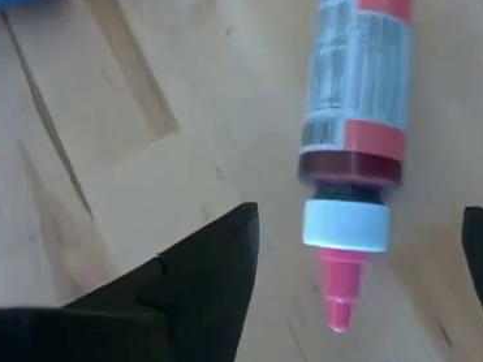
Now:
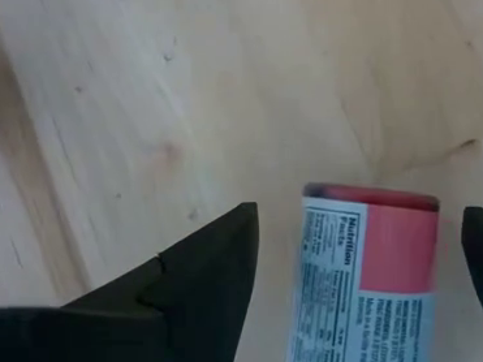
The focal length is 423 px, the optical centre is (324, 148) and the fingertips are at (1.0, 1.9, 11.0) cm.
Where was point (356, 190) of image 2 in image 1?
out of view
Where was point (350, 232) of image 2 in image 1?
out of view
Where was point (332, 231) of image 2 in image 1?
out of view
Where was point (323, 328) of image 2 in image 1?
[331, 38]
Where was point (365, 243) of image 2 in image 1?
out of view
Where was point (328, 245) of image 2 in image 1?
out of view
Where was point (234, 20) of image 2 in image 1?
out of view
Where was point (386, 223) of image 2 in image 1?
out of view
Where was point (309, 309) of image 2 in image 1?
[322, 32]
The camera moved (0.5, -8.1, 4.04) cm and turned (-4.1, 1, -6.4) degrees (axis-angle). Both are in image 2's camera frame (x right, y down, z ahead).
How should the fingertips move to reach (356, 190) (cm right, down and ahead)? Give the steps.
Same point in image 1: out of view, so can't triangulate
Depth by eye: about 9.3 cm
Right of the camera = (x - centre x) * depth / focal length = (356 - 324) * 9.3 / 423 = 0.7 cm
Down from the camera = (y - centre y) * depth / focal length = (190 - 148) * 9.3 / 423 = 0.9 cm
Offset = (right, down, depth) - fingertips = (0.7, 0.9, 9.3) - (1.0, 1.9, 11.0) = (-0.3, -1.0, -1.7) cm
Would closing now pinch that exact spot? maybe
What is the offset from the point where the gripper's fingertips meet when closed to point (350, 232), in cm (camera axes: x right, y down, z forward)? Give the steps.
Same point in image 1: out of view, so can't triangulate
Depth by eye: about 9.1 cm
Right of the camera = (x - centre x) * depth / focal length = (350 - 324) * 9.1 / 423 = 0.6 cm
Down from the camera = (y - centre y) * depth / focal length = (232 - 148) * 9.1 / 423 = 1.8 cm
Offset = (right, down, depth) - fingertips = (0.6, 1.8, 9.1) - (1.0, 1.9, 11.0) = (-0.4, -0.1, -1.9) cm
Would closing now pinch that exact spot? yes
